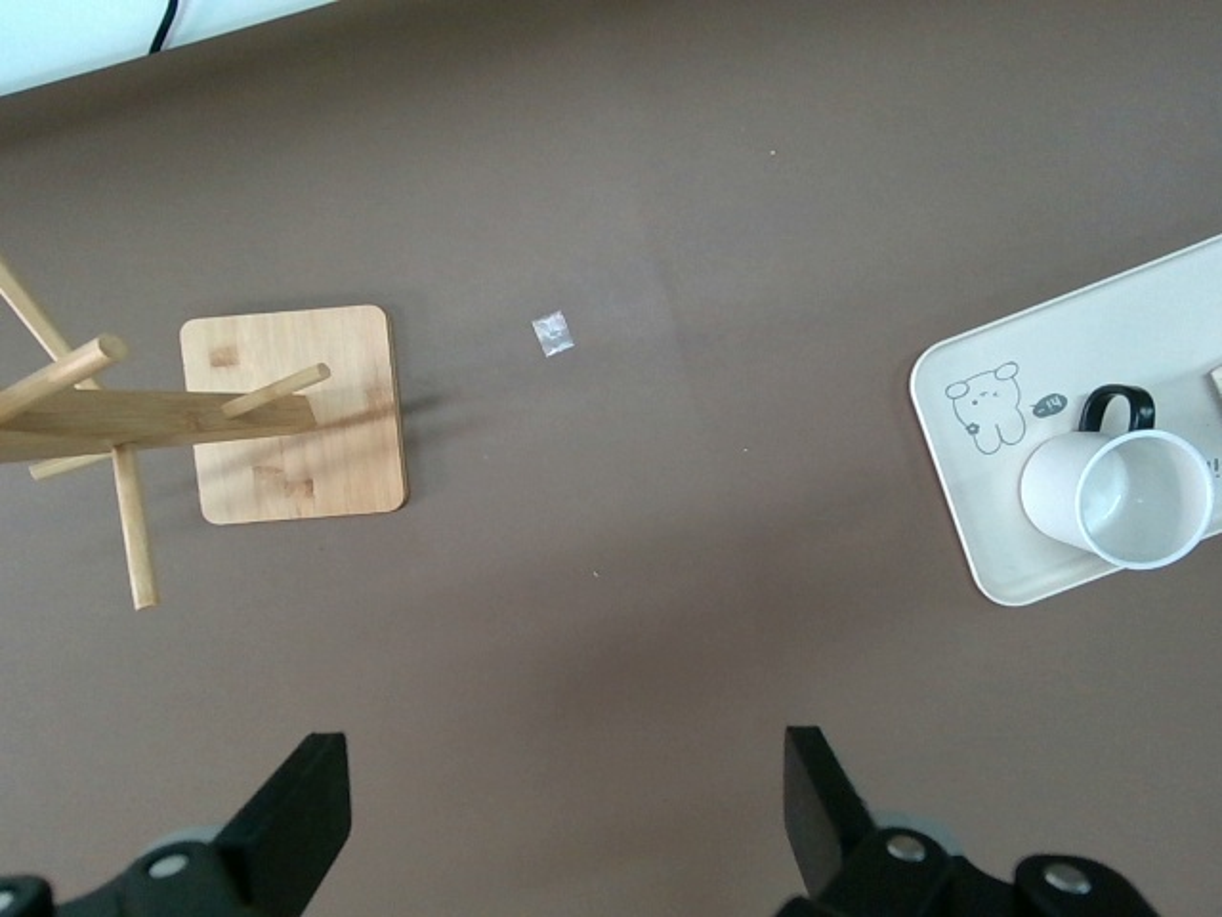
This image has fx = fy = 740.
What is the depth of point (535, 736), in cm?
59.6
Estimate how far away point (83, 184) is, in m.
0.563
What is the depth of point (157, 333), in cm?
57.1
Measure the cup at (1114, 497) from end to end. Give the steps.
Real span: about 9.8 cm
Endpoints: (1069, 543), (1175, 436)
Span in pixels = sqrt((1175 - 1069)^2 + (543 - 436)^2) = 151 px
